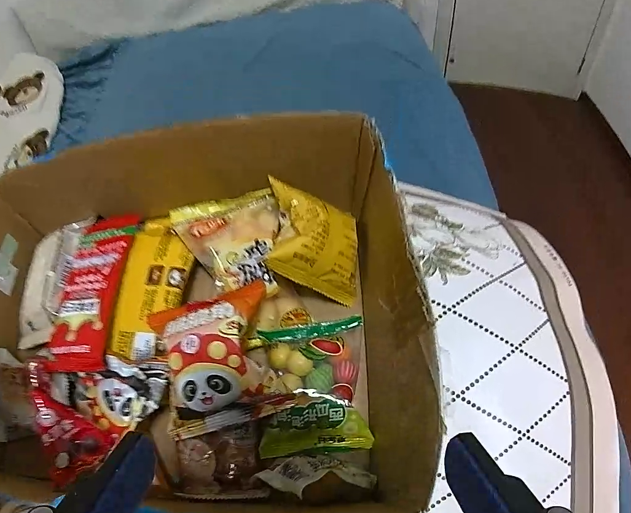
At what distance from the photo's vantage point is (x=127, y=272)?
10.34 inches

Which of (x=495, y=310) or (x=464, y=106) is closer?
(x=495, y=310)

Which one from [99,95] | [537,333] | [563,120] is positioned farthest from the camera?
[563,120]

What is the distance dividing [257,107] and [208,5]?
26.64 inches

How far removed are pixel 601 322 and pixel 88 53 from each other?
6.786 ft

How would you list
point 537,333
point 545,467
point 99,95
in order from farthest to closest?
point 99,95, point 537,333, point 545,467

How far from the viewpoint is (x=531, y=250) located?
1.119ft

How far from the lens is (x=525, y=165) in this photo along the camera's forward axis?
4.307 ft

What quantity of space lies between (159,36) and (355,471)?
58.32 inches

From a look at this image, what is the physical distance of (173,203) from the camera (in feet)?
0.981

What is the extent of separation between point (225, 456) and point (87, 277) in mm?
168

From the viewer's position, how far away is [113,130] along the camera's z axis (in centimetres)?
91.4

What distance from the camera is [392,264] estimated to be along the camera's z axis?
0.711 feet

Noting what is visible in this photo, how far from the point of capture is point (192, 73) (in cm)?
99.6

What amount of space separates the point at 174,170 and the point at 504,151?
1425 millimetres

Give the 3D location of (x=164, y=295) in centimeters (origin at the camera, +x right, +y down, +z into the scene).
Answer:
(-10.7, 2.5, 25.5)

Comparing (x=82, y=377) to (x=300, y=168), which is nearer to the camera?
(x=82, y=377)

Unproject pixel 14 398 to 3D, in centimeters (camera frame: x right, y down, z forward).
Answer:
(-22.6, 9.5, 20.4)

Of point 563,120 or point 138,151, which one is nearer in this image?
point 138,151

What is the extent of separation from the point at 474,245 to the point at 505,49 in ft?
5.318

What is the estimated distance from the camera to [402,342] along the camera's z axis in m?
0.197

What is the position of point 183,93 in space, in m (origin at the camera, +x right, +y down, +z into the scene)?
(-0.354, -0.469, 0.949)

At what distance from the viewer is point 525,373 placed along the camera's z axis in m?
0.248
